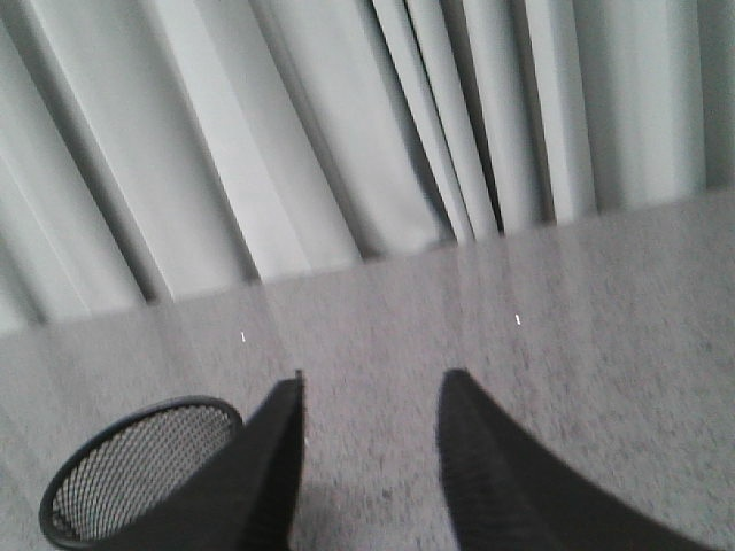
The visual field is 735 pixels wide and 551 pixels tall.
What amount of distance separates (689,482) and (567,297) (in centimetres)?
20.3

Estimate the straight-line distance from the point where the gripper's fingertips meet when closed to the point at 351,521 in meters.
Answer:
0.23

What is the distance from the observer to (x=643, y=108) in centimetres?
58.4

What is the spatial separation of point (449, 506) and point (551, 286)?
1.330 ft

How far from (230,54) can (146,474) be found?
432 mm

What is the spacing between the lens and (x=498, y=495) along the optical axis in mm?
83

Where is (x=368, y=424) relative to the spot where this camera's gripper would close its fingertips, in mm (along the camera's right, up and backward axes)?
(-3, -80, -273)

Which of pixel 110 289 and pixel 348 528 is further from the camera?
pixel 110 289

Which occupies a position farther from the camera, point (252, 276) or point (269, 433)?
point (252, 276)

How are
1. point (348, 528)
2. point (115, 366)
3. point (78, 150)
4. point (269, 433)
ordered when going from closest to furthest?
point (269, 433)
point (348, 528)
point (115, 366)
point (78, 150)

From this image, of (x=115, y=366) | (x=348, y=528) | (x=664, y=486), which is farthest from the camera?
(x=115, y=366)

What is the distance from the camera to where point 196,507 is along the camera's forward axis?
70 millimetres

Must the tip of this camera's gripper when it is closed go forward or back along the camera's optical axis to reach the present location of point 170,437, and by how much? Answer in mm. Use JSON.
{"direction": "forward", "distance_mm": 178}

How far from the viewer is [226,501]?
2.82 inches

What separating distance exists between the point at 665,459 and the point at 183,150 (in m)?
0.56

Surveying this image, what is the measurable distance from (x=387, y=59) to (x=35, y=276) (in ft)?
1.77

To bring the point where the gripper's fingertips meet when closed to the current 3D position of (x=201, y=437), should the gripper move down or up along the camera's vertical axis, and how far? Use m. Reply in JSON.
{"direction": "down", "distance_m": 0.059}

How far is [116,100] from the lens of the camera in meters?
0.61

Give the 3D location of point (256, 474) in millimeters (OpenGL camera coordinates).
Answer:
(-17, -31, -83)

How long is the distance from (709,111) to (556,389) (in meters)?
0.40

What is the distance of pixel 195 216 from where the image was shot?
0.67 m

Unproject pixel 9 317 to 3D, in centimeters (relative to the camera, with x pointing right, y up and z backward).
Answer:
(-47.9, -7.1, -75.0)

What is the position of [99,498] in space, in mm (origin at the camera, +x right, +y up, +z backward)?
(-133, -115, -277)

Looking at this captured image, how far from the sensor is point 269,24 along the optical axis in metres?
0.60

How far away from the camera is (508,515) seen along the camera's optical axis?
7.8 cm

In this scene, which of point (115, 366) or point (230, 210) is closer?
point (115, 366)

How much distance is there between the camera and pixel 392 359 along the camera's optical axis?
1.492 ft
